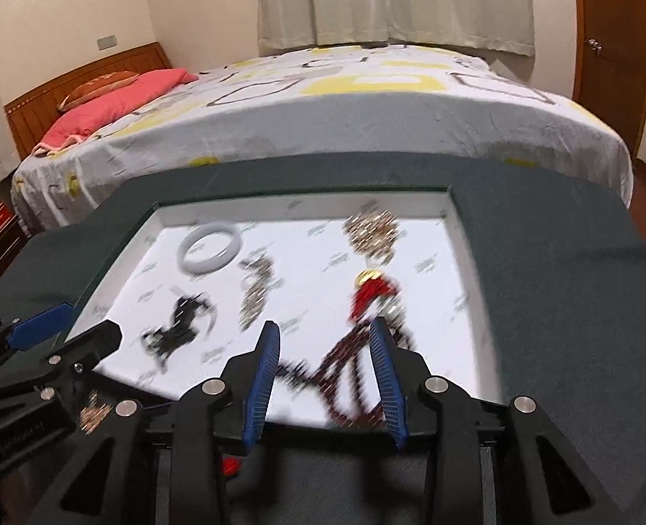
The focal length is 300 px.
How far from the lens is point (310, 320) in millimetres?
215

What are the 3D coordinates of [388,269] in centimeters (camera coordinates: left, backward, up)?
(-5.3, -24.1, -0.6)

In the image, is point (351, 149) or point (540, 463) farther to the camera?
point (351, 149)

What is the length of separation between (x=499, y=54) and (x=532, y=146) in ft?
5.030

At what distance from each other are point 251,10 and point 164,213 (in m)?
1.909

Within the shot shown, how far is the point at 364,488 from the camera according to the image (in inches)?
5.04

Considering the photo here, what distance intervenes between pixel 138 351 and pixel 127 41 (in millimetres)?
2297

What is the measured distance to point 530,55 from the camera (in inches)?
45.29

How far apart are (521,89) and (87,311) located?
2.725 ft

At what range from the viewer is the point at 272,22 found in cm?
139.5

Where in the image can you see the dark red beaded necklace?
(346, 367)

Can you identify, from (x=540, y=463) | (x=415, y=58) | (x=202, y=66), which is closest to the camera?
(x=540, y=463)

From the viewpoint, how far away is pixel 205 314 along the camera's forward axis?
0.231 metres

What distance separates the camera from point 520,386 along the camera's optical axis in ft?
0.497

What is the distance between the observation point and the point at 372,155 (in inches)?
17.27

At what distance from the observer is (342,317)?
214mm

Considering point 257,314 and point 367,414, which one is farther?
point 257,314

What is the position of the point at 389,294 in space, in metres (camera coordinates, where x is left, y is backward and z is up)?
(-0.049, -0.218, -0.024)
